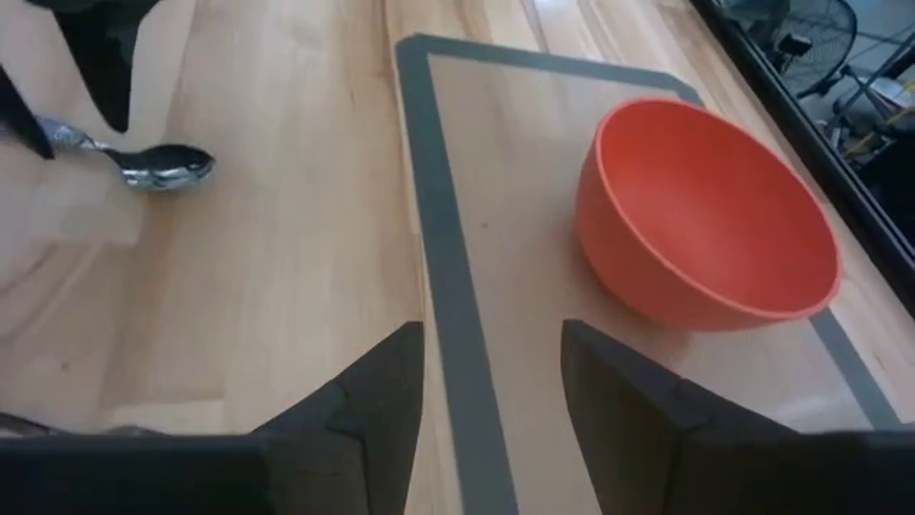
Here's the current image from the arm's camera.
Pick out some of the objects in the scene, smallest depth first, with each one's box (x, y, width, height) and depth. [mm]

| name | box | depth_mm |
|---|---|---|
| metal spoon | [36, 116, 178, 76] | 238 |
| red bowl | [576, 99, 265, 231] | 320 |

